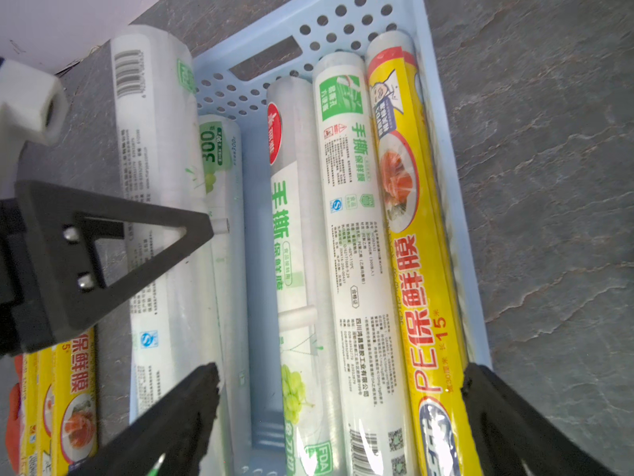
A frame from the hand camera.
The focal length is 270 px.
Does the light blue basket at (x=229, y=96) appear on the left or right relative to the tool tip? Left
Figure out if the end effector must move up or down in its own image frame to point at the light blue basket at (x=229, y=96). Up
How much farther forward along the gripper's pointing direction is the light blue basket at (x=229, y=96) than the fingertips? 0.220 m
